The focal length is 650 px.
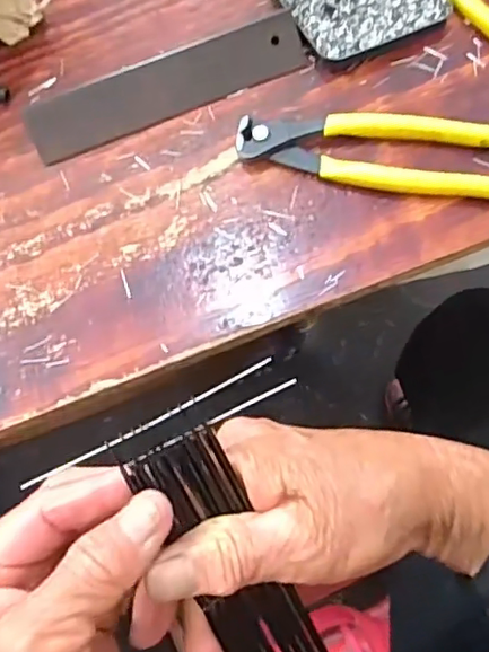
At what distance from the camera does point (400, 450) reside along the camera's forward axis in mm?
255

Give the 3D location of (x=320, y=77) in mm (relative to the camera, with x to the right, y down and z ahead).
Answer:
(48, -160, 408)

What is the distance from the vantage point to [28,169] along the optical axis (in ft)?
1.336

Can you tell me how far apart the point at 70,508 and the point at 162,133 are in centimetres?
24.8

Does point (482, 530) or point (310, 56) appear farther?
point (310, 56)

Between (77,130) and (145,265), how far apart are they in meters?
0.101

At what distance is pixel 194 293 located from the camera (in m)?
0.367

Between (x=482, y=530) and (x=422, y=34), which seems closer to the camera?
(x=482, y=530)

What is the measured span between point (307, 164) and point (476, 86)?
4.68 inches

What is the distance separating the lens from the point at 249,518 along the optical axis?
9.69 inches

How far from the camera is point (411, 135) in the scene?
0.380m

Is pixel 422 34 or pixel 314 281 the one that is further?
pixel 422 34

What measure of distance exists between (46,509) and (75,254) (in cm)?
18.2

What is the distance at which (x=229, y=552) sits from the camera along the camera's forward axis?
0.240m

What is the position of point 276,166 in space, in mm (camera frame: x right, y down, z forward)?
(19, -96, 386)

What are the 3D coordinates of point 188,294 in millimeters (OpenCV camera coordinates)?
(-31, -18, 367)

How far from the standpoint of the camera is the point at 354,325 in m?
1.114

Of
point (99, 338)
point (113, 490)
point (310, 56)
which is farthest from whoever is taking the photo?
point (310, 56)

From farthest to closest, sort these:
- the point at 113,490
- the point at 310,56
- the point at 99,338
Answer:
the point at 310,56
the point at 99,338
the point at 113,490

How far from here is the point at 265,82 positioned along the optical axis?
41.0 cm

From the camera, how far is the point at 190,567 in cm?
23.9

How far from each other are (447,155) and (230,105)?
0.455ft

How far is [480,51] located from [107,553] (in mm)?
363
